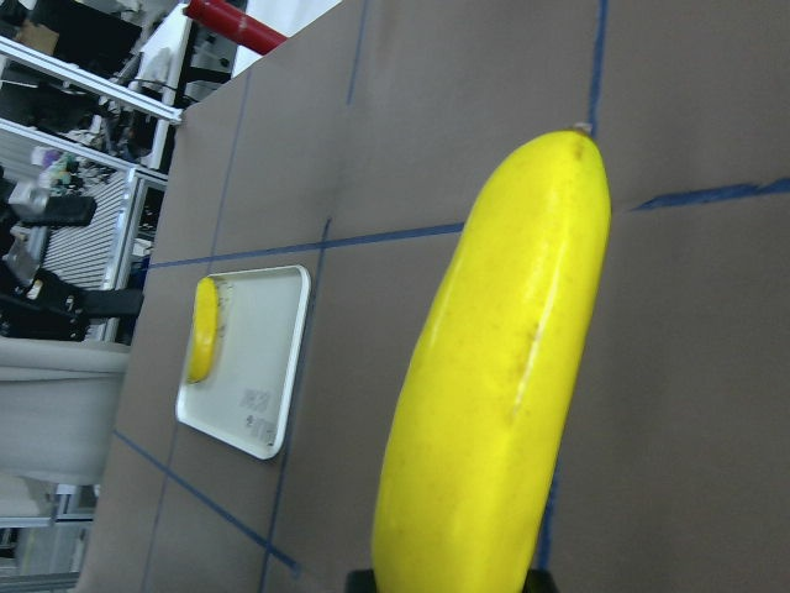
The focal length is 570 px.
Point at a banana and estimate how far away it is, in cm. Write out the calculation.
Pixel: (484, 402)
Edge pixels: (416, 346), (573, 384)
Size in the image = sqrt((573 - 416)^2 + (384 - 346)^2) = 162 px
Physical size ≈ 4.0 cm
Depth = focal length * physical size / size in the image = 570 * 4.0 / 162 = 14.1 cm
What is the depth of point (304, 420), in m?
0.727
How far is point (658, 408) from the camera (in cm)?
39.2
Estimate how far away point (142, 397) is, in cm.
123.0
